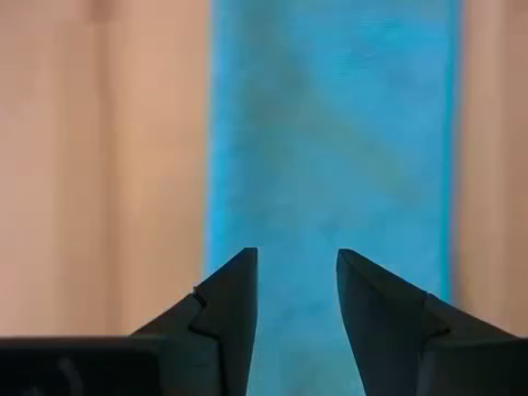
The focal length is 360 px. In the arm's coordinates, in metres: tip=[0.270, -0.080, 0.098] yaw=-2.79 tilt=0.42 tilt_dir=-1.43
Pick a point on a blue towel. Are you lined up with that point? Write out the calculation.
Blue towel: pixel (332, 100)
Going straight down, the gripper lands at: (268, 245)
Gap right in the image ~ 0.038 m
Gap up in the image ~ 0.083 m
Image right, in the arm's axes = (cos(yaw), sin(yaw)) = (cos(-2.79), sin(-2.79)) = (-0.939, -0.344)
Image up, in the arm's axes = (-sin(yaw), cos(yaw)) = (0.344, -0.939)
Move = gap right * image right + gap up * image up = 0.038 * (-0.939, -0.344) + 0.083 * (0.344, -0.939) = (-0.007, -0.091) m
Goal = tip + move = (0.270, -0.080) + (-0.007, -0.091) = (0.263, -0.171) m
Length of the move = sqrt((-0.007)**2 + (-0.091)**2) = 0.091 m
Lined up (within 0.02 m)? 0.091 >= 0.02, so no
